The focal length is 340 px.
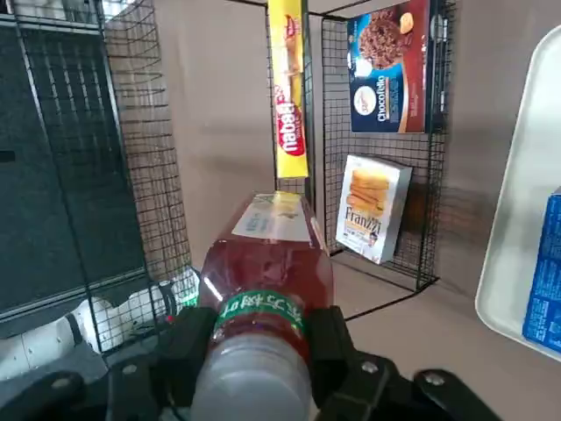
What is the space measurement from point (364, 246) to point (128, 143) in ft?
4.477

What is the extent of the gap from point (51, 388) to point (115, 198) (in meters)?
1.798

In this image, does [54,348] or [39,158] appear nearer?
[54,348]

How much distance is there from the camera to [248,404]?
0.092 meters

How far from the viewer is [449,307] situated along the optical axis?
522 millimetres

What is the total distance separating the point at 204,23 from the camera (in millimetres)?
858

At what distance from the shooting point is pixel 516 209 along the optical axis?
419 mm

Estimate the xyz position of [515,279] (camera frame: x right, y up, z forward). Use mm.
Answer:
(304, -85, 439)

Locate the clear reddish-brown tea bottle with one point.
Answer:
[285,276]

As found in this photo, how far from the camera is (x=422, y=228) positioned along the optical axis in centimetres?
52.5

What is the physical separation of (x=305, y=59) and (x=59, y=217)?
63.31 inches

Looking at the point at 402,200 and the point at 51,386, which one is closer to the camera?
the point at 51,386

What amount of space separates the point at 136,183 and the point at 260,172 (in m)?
1.019

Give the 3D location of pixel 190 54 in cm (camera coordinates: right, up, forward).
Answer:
(-26.0, 44.7, 94.7)

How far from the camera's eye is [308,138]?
41.2 cm

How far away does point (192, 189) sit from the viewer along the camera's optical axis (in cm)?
114.5

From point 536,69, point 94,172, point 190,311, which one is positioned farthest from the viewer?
point 94,172

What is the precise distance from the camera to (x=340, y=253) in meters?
0.670
